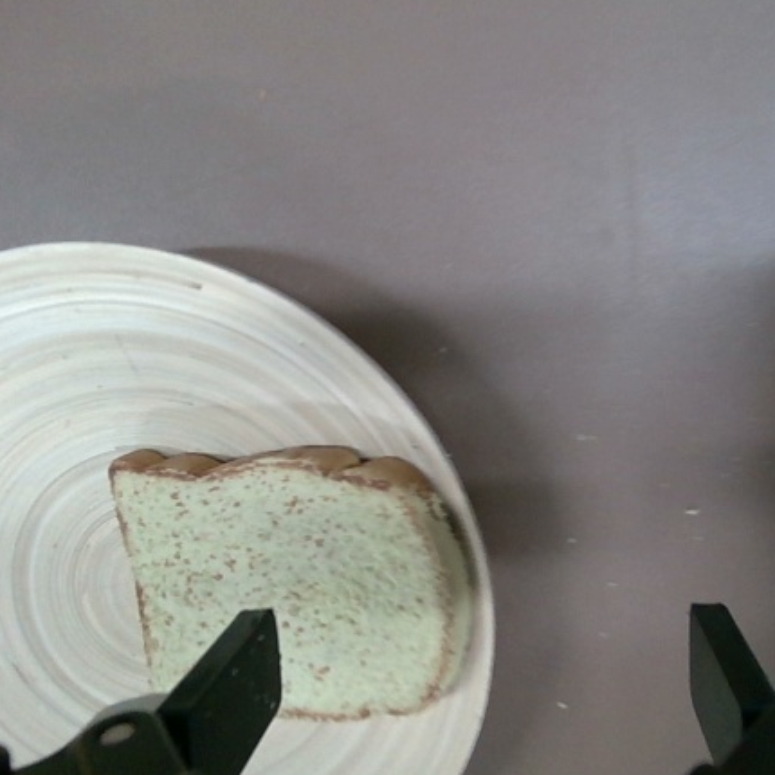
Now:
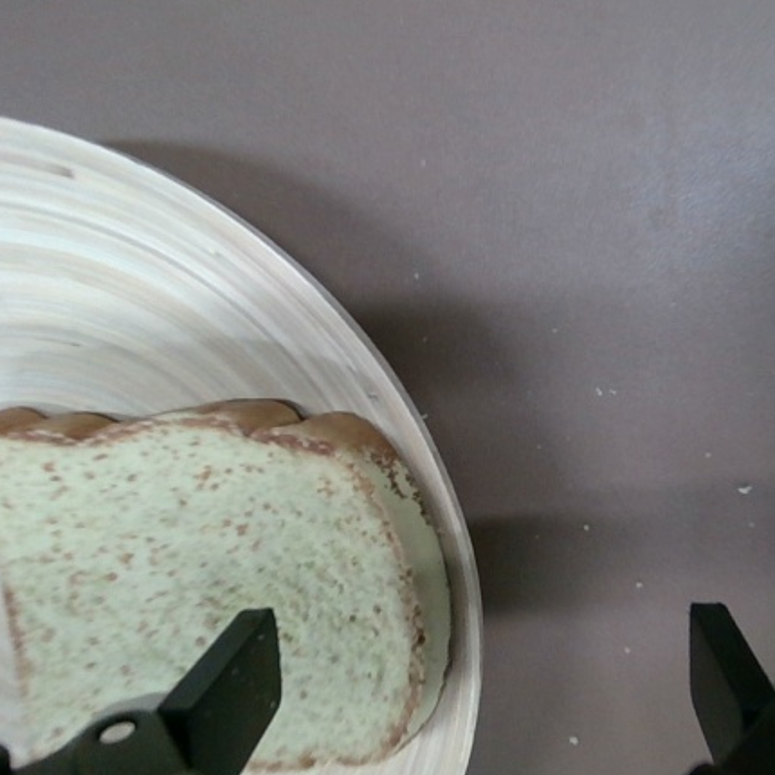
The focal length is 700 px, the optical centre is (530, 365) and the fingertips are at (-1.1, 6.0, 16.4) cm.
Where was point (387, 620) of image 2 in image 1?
[426, 608]
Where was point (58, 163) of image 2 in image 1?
[192, 280]
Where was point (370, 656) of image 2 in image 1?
[413, 635]
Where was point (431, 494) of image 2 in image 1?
[457, 516]
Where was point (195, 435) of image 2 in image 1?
[286, 474]
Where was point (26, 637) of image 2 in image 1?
[151, 621]
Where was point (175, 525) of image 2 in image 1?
[269, 539]
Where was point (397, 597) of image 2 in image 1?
[434, 591]
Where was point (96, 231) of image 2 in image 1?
[213, 325]
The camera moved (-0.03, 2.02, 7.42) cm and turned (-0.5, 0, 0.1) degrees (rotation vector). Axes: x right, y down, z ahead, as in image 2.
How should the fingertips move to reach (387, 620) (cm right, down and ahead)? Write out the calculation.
Match in image 1: (426, 608)
Lens distortion: small
Without the rotation = (426, 608) rotated by (0.5, 0, -0.1) degrees = (427, 601)
Shift in x = 427 - 387 = 40 px
Pixels from centre = 427 - 530 = -103 px
Depth = (focal length × move right - pixels from centre × move ahead) / shift = (700 × (-0.03) - (-103) × 7.42) / 40 = (-21 - (-764.26)) / 40 = 743.26 / 40 = 18.6 cm
Right of the camera = (x - centre x) × depth / focal length = (387 - 530) × 18.6 / 700 = -3.8 cm
Down from the camera = (y - centre y) × depth / focal length = (620 - 365) × 18.6 / 700 = 6.8 cm
From the fingertips = (right, down, depth) - fingertips = (-3.8, 6.8, 18.6) - (-1.1, 6.0, 16.4) = (-2.7, 0.8, 2.2) cm
If I closed now, would that point be between the fingertips? no
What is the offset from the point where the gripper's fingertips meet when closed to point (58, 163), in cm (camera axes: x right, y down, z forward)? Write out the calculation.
Match in image 1: (192, 280)
Lens distortion: small
Without the rotation = (192, 280) rotated by (0.5, 0, -0.1) degrees = (191, 274)
Shift in x = 191 - 58 = 133 px
Pixels from centre = 191 - 530 = -339 px
Depth = (focal length × move right - pixels from centre × move ahead) / shift = (700 × (-0.03) - (-339) × 7.42) / 133 = (-21 - (-2515.38)) / 133 = 2494.38 / 133 = 18.8 cm
Right of the camera = (x - centre x) × depth / focal length = (58 - 530) × 18.8 / 700 = -12.7 cm
Down from the camera = (y - centre y) × depth / focal length = (163 - 365) × 18.8 / 700 = -5.4 cm
From the fingertips = (right, down, depth) - fingertips = (-12.7, -5.4, 18.8) - (-1.1, 6.0, 16.4) = (-11.6, -11.4, 2.4) cm
If I closed now, would that point be between the fingertips? no
